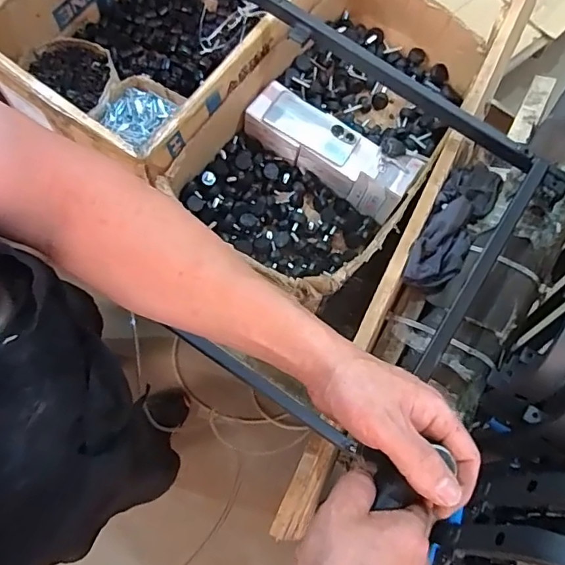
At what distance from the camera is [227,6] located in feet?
3.21

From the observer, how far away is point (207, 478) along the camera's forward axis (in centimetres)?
136.4

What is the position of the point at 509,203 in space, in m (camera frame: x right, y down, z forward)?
(0.331, -0.114, 0.727)

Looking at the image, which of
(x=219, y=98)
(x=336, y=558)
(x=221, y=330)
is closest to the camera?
(x=336, y=558)

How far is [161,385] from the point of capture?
1415 mm

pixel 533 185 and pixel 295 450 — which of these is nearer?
pixel 533 185

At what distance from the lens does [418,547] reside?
0.33 metres

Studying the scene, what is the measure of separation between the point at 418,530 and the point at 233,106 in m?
0.69

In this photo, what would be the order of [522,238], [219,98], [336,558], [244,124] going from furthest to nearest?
[244,124]
[219,98]
[522,238]
[336,558]

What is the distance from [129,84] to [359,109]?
42.1 centimetres

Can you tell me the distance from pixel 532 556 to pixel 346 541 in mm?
254

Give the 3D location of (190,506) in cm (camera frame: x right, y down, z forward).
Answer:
(-24.7, 60.5, 134.6)

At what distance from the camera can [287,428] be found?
55.91 inches

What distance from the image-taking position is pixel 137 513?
137.9 cm

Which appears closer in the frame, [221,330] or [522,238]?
[221,330]

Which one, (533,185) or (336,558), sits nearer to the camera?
(336,558)

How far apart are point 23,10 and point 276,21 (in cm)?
39.6

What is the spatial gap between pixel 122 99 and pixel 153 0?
10.30 inches

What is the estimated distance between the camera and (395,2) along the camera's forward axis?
3.002ft

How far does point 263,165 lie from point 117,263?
0.56 meters

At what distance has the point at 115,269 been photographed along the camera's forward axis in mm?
386

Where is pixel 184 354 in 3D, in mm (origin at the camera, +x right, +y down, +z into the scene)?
(-282, 208, 1440)

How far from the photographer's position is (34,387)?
37.8cm
